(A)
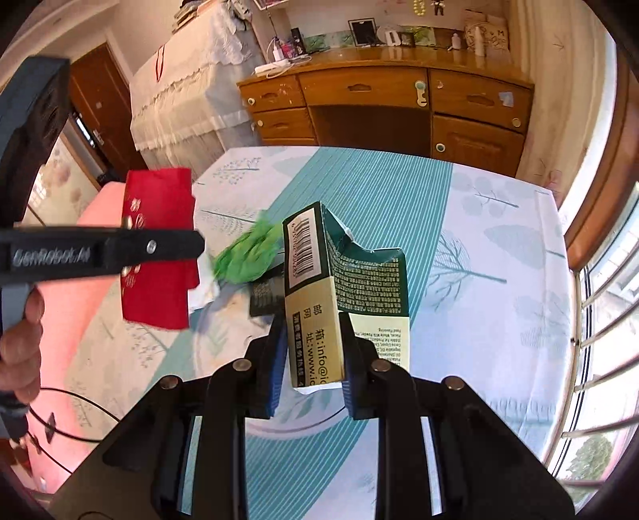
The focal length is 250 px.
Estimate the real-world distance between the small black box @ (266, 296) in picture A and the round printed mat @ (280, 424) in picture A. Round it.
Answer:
About 13cm.
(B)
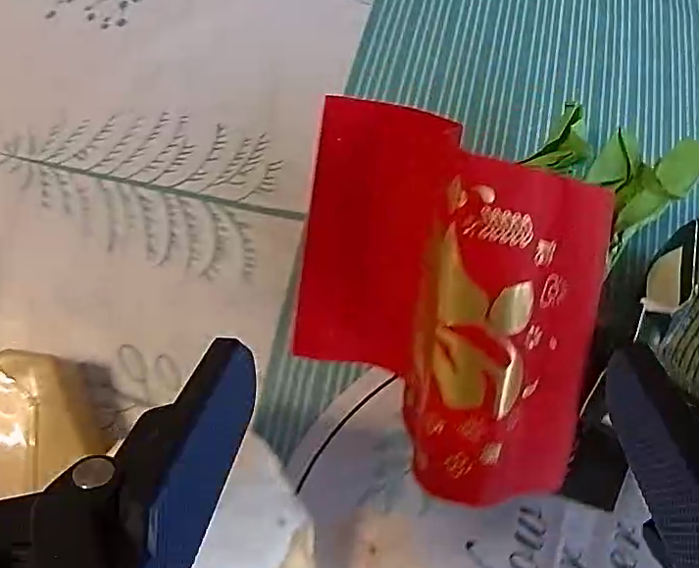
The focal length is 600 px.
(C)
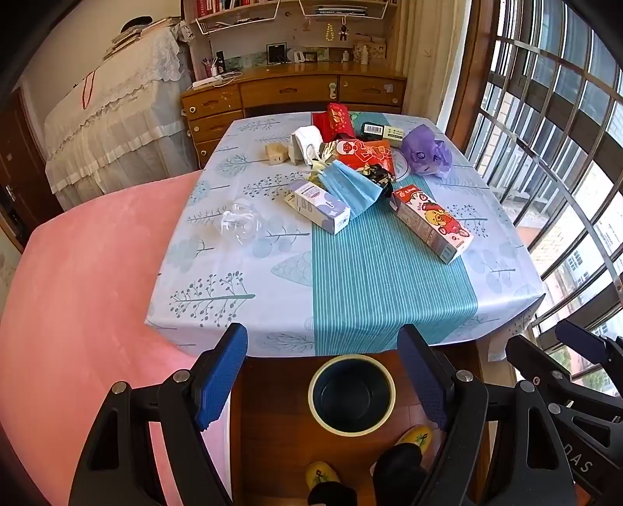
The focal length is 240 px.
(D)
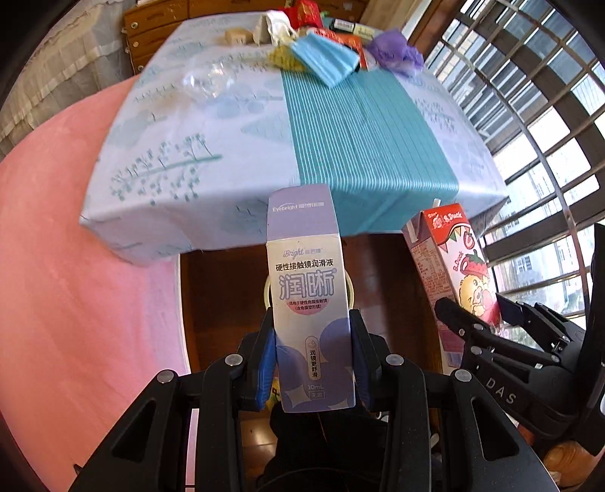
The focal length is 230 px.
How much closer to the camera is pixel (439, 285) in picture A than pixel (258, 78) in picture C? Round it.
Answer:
65cm.
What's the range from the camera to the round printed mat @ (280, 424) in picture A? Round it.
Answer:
About 17cm.
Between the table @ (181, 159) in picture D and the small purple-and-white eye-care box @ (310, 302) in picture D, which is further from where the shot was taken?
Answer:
The table.
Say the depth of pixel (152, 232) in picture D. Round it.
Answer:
About 22cm.
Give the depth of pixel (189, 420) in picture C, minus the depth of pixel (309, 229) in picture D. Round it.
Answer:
-6cm.
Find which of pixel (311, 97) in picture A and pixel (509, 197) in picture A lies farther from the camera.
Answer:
Pixel (311, 97) in picture A.
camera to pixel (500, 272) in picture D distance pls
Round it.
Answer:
About 65cm.
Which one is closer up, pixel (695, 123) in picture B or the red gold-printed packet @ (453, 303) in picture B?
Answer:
The red gold-printed packet @ (453, 303) in picture B.
